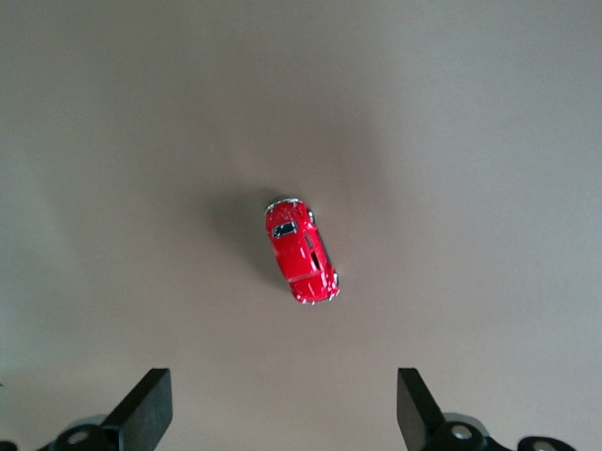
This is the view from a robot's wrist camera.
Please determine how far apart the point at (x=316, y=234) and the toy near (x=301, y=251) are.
1.1 inches
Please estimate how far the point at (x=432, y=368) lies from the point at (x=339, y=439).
6.1 inches
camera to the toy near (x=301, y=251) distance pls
13.8 inches
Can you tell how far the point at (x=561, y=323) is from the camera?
14.0 inches
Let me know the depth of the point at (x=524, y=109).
12.1 inches
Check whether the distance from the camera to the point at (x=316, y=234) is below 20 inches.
yes
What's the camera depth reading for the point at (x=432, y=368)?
15.8 inches
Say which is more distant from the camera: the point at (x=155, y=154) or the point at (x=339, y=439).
the point at (x=339, y=439)
